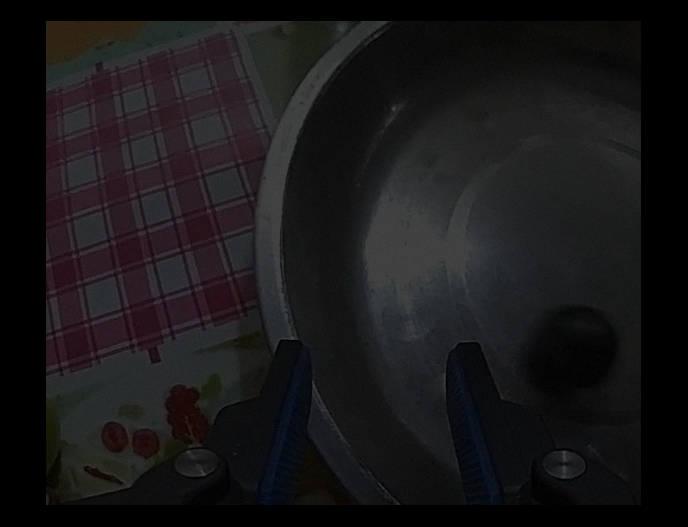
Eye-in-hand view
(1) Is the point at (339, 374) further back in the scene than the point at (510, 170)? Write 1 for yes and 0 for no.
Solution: 0
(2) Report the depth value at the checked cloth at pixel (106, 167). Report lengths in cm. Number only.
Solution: 20.1
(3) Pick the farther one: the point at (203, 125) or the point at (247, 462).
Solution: point at (203, 125)
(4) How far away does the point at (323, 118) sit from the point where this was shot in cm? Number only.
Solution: 17.7
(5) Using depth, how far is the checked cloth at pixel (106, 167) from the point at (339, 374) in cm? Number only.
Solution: 12.0
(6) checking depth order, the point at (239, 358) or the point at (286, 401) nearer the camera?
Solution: point at (286, 401)
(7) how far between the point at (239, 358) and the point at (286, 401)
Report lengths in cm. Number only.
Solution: 8.1
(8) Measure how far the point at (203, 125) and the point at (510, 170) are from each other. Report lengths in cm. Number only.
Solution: 11.9
